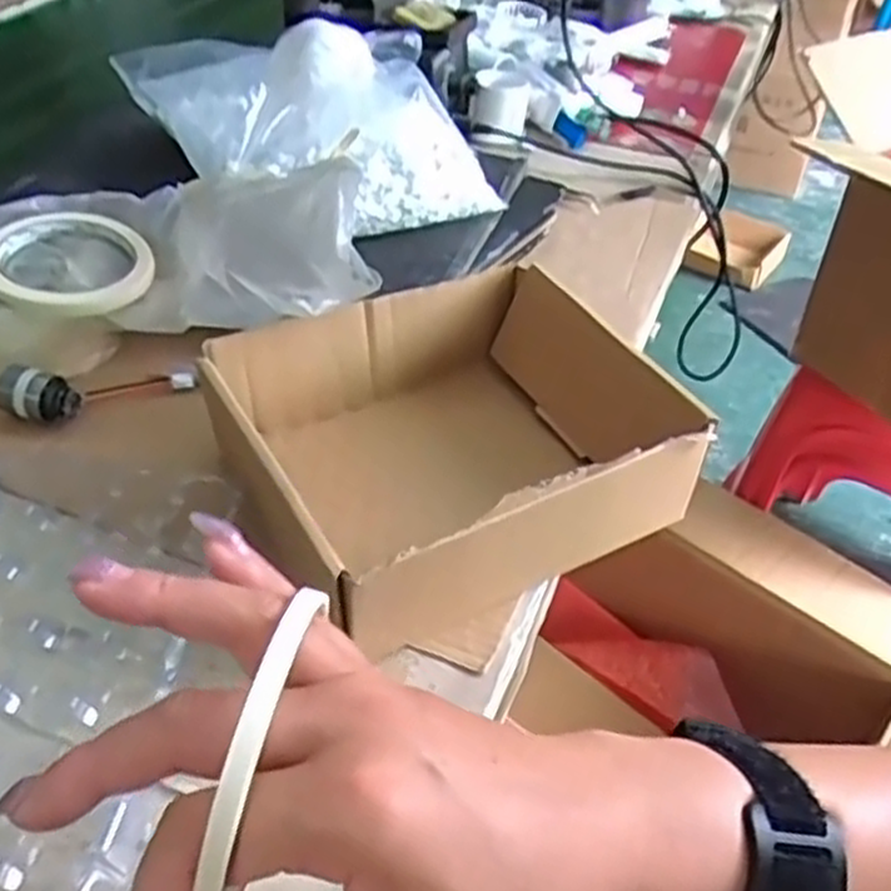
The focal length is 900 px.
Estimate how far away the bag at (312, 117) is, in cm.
61.3
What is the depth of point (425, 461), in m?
0.443
